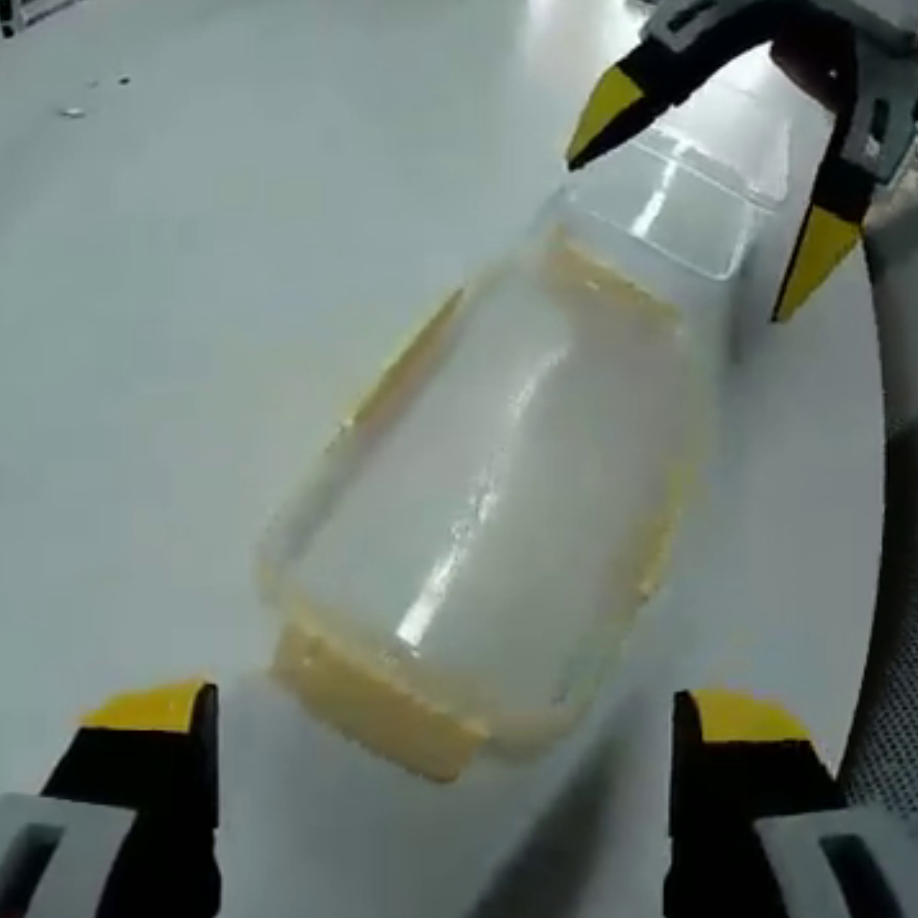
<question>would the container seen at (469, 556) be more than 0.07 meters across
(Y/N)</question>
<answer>Y</answer>
